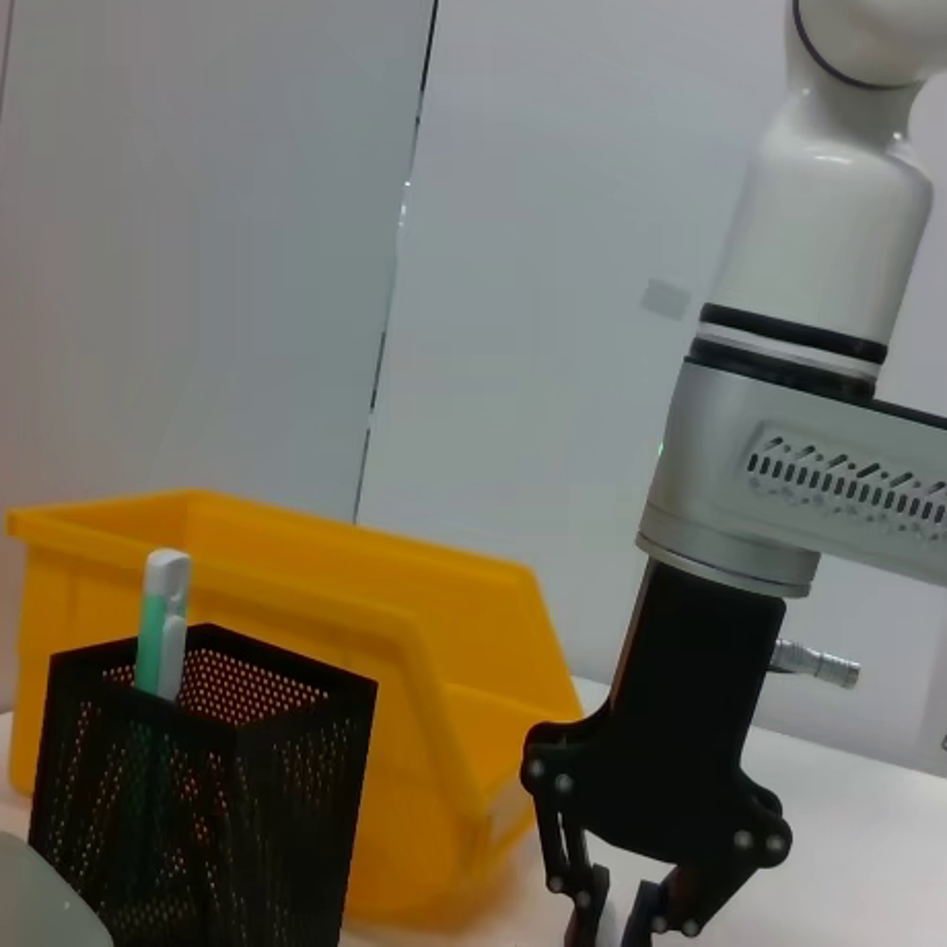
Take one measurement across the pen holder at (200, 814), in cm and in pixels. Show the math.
Physical size: about 9.6 cm
Opposite edges: (37, 769), (357, 811)
Apparent size = sqrt((357 - 37)^2 + (811 - 769)^2) = 323 px
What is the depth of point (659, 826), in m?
0.377
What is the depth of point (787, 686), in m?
0.812
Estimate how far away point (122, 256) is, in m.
0.634
